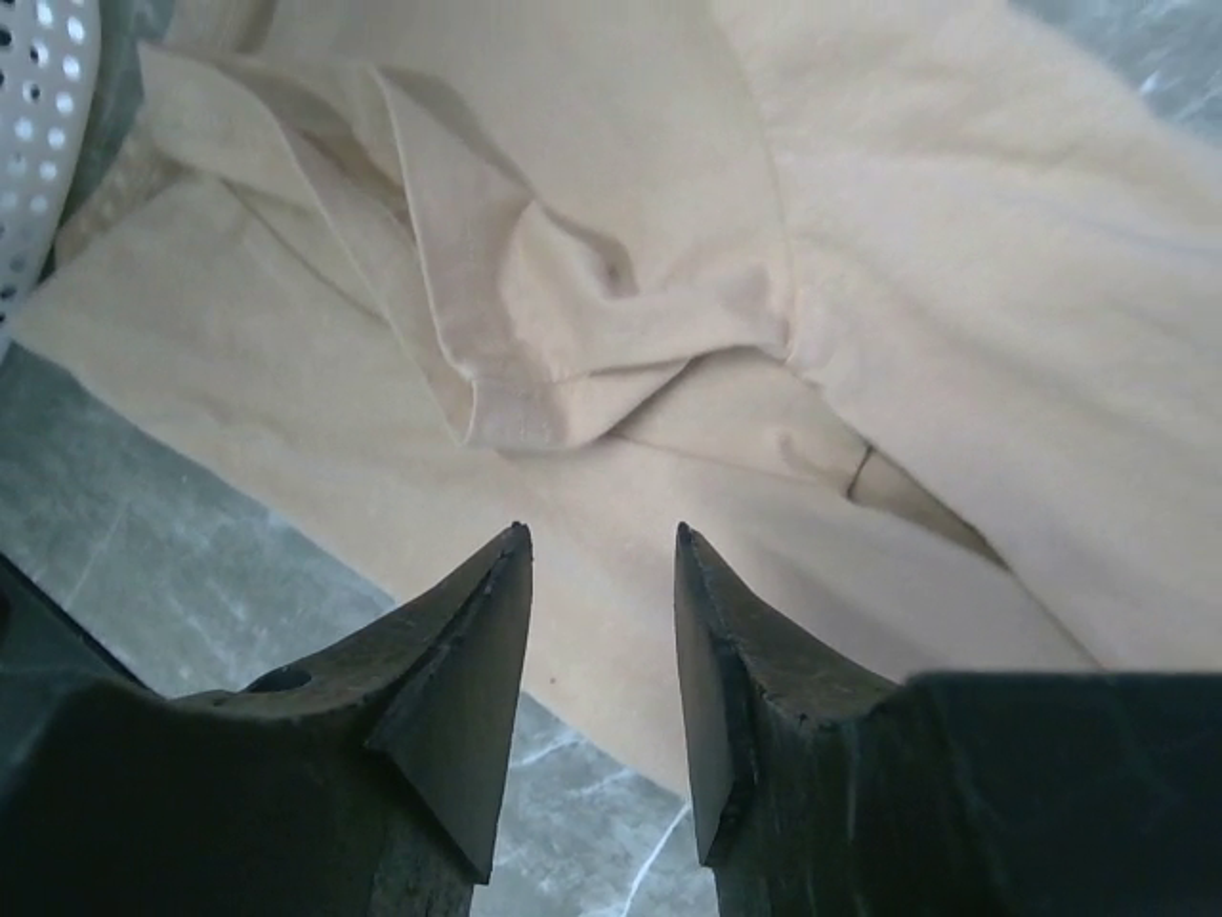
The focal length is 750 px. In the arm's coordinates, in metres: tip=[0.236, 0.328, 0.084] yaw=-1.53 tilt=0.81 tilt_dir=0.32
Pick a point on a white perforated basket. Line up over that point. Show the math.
White perforated basket: at (48, 37)
Going straight down, the gripper lands at: (679, 493)
Error right in the image ≈ -0.185 m
Error up in the image ≈ 0.134 m
Image right, in the arm's axes = (cos(yaw), sin(yaw)) = (cos(-1.53), sin(-1.53)) = (0.041, -0.999)
Image up, in the arm's axes = (-sin(yaw), cos(yaw)) = (0.999, 0.041)
Move = error right × image right + error up × image up = -0.185 × (0.041, -0.999) + 0.134 × (0.999, 0.041) = (0.126, 0.190) m
Goal = tip + move = (0.236, 0.328) + (0.126, 0.190) = (0.362, 0.518) m
Length of the move = √(0.126² + 0.190²) = 0.228 m
Lined up before the move (within 0.02 m)? 0.228 ≥ 0.02, so no
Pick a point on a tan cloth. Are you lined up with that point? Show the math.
Tan cloth: at (558, 224)
Going straight down, the gripper lands at: (679, 493)
Error right in the image ≈ -0.036 m
Error up in the image ≈ 0.078 m
Image right, in the arm's axes = (cos(yaw), sin(yaw)) = (cos(-1.53), sin(-1.53)) = (0.041, -0.999)
Image up, in the arm's axes = (-sin(yaw), cos(yaw)) = (0.999, 0.041)
Move = error right × image right + error up × image up = -0.036 × (0.041, -0.999) + 0.078 × (0.999, 0.041) = (0.076, 0.039) m
Goal = tip + move = (0.236, 0.328) + (0.076, 0.039) = (0.312, 0.367) m
Length of the move = √(0.076² + 0.039²) = 0.085 m
Lined up (within 0.02 m)? 0.085 ≥ 0.02, so no
